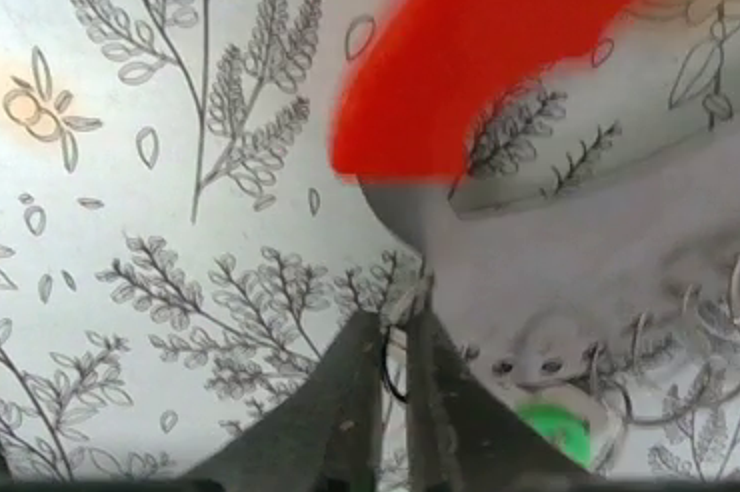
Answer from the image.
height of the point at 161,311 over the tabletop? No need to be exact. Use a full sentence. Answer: Relative to the tabletop, the height of the point at 161,311 is 0 cm.
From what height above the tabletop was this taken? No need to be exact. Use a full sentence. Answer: The lens's height over the tabletop is 12 cm.
